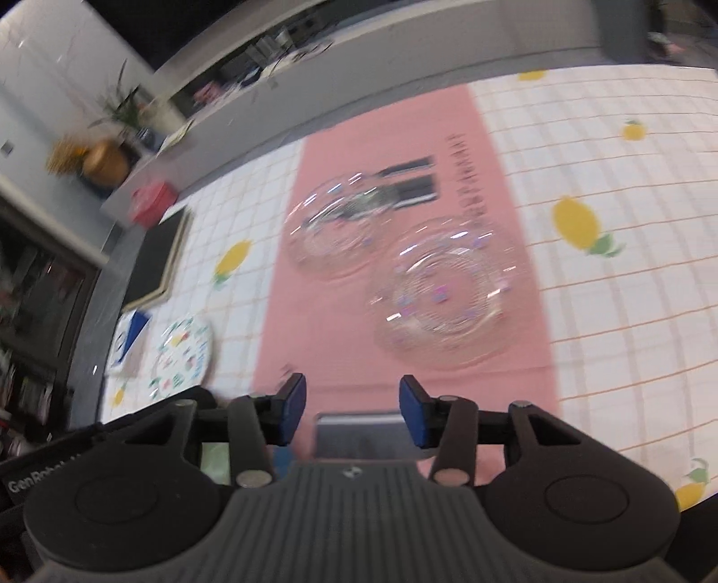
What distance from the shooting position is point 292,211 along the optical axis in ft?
1.489

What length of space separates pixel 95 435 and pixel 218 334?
1.101ft

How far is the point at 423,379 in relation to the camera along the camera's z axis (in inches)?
10.69

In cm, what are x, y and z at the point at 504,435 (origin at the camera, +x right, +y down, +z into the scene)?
(4.1, 3.7, 8.1)

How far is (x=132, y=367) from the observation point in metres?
0.466

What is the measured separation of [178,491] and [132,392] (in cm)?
54.3

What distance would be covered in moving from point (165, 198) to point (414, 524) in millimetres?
2106

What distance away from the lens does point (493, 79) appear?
405 mm

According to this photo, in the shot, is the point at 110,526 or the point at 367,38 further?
the point at 367,38

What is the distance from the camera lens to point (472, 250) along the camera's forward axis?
0.304 metres

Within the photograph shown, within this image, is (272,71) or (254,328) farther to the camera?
(272,71)

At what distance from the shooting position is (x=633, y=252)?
0.225m

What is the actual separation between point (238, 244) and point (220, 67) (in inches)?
60.47

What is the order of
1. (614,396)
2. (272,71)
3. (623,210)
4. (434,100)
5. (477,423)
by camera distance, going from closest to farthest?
(477,423)
(614,396)
(623,210)
(434,100)
(272,71)

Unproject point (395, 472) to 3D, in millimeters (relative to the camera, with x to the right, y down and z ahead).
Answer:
(8, 32, 57)

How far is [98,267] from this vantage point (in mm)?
2021

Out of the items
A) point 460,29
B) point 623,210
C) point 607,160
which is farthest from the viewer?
point 460,29

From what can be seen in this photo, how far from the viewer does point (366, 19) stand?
1154 mm

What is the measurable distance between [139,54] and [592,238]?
196.5 cm

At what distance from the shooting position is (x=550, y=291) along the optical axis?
9.93 inches

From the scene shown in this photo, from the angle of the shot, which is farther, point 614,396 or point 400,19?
point 400,19

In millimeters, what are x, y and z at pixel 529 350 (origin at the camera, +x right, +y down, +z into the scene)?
(140, 38, 241)

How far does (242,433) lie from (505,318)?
24.5 cm
